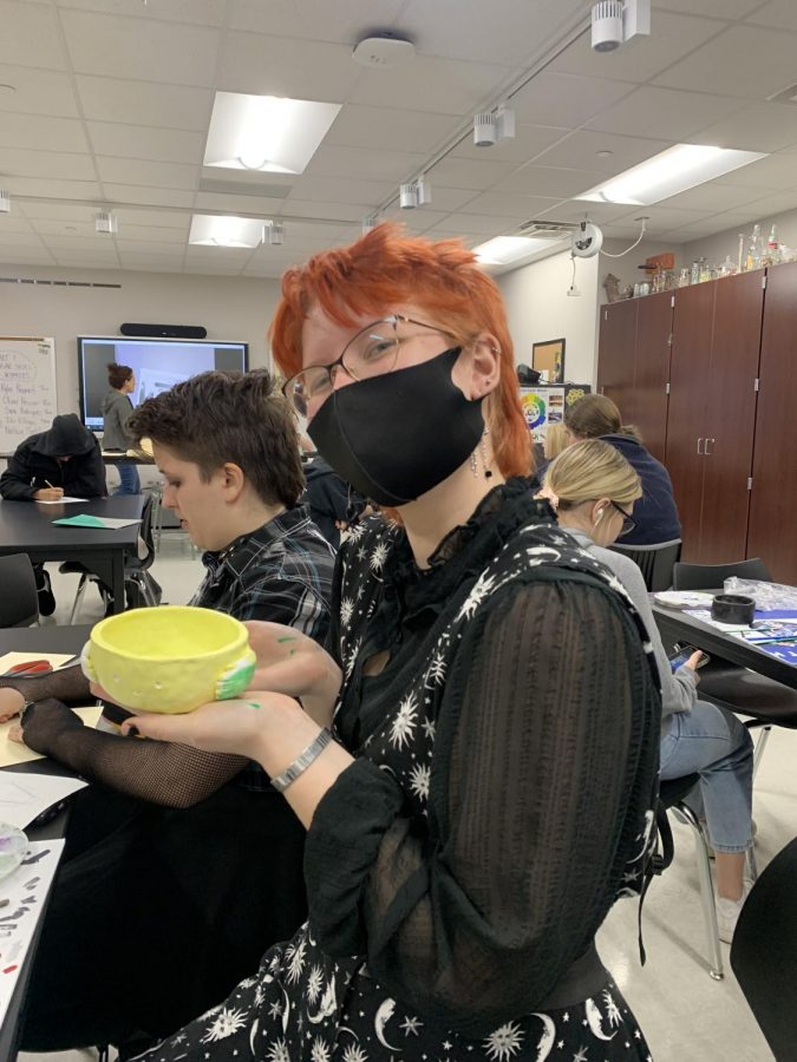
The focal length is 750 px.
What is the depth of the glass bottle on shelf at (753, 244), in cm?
571.9
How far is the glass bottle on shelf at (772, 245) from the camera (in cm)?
507.0
